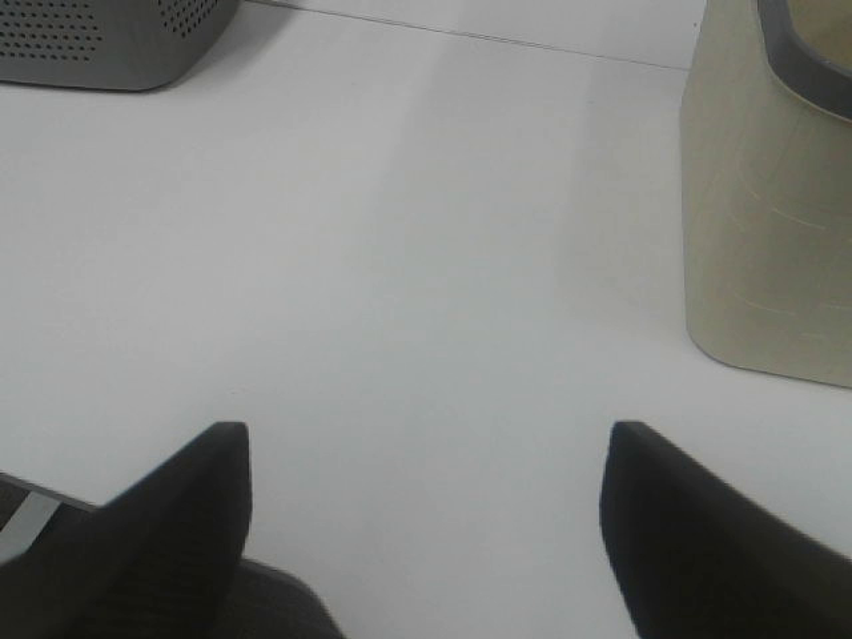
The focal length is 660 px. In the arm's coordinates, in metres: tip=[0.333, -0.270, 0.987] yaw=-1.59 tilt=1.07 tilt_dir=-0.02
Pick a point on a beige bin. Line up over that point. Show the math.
Beige bin: at (772, 226)
Going straight down, the gripper lands: below the image
Gap right in the image ≈ 0.178 m
Gap up in the image ≈ 0.187 m
Image right, in the arm's axes = (cos(yaw), sin(yaw)) = (cos(-1.59), sin(-1.59)) = (-0.019, -1.000)
Image up, in the arm's axes = (-sin(yaw), cos(yaw)) = (1.000, -0.019)
Move = gap right × image right + gap up × image up = 0.178 × (-0.019, -1.000) + 0.187 × (1.000, -0.019) = (0.184, -0.182) m
New position = tip + move = (0.333, -0.270) + (0.184, -0.182) = (0.517, -0.452) m
Distance to move = √(0.184² + (-0.182)²) = 0.259 m
Lined up before moving (within 0.02 m)? 0.259 ≥ 0.02, so no
